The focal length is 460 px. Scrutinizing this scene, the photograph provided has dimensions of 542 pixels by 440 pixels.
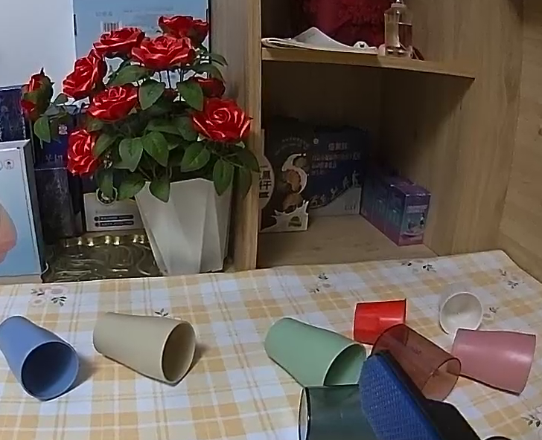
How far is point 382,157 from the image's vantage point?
1096 millimetres

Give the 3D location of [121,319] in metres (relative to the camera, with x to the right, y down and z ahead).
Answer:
(-0.165, 0.114, 0.487)

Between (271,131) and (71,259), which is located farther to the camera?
(271,131)

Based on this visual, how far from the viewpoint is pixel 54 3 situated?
0.814 metres

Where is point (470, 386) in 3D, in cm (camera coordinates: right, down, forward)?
(25.2, 19.6, 49.5)

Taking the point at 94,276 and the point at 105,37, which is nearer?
the point at 105,37

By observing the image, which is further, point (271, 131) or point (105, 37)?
point (271, 131)

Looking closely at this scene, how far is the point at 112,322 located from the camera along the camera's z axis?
488mm

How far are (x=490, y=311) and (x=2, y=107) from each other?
0.902 m

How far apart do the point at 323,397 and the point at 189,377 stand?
0.172 metres

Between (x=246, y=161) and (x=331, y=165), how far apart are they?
0.420 meters

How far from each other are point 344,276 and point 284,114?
43.9cm

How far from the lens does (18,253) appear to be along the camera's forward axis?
0.702 metres

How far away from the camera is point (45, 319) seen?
56.0 centimetres

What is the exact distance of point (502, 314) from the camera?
2.154 ft

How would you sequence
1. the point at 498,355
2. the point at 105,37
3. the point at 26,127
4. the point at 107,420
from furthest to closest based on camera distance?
1. the point at 26,127
2. the point at 105,37
3. the point at 498,355
4. the point at 107,420

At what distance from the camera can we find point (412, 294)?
2.309 feet

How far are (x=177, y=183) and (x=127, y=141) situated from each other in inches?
4.54

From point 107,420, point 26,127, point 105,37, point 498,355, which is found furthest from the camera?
point 26,127

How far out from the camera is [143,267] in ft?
2.571

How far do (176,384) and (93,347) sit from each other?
12.5 centimetres

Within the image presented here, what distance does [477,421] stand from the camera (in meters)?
0.440

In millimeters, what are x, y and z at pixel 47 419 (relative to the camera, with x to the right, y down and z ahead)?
(-219, 207, 395)
